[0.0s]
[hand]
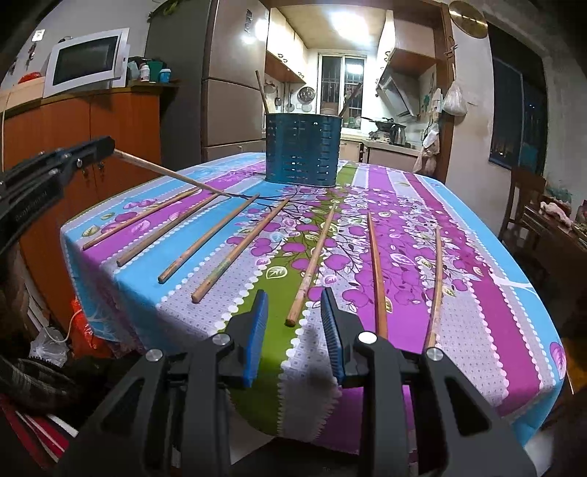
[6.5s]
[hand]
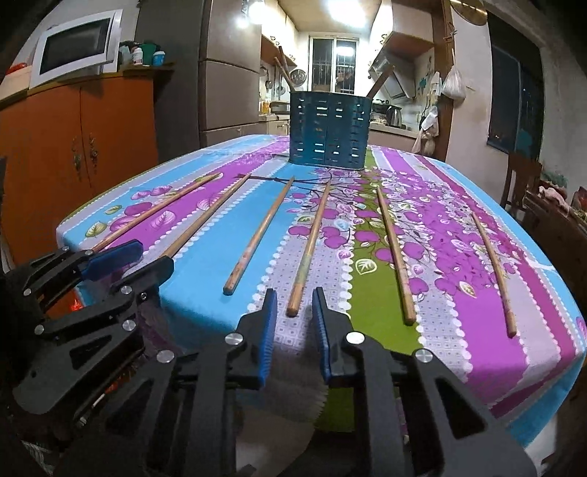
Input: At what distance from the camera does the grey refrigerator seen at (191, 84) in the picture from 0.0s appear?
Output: 32.7 inches
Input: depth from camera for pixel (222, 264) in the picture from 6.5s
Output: 6.4 inches
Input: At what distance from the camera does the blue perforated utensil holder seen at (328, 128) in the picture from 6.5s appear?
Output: 14.2 inches
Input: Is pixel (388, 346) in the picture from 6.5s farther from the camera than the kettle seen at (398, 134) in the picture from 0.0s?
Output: No
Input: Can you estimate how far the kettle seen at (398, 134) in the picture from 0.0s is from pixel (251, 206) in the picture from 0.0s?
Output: 81.8 inches
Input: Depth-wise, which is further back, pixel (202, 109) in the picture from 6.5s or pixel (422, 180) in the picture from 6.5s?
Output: Pixel (202, 109) in the picture from 6.5s
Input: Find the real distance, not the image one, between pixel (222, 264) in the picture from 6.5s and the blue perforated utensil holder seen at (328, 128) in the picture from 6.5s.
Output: 12.5 inches
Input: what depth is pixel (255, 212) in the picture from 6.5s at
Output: 9.3 inches
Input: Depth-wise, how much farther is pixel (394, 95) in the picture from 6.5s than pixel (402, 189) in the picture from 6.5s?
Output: 70.6 inches
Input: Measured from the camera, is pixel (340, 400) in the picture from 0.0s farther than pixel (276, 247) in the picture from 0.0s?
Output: No
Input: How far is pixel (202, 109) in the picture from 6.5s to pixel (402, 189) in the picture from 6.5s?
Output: 36.6 inches
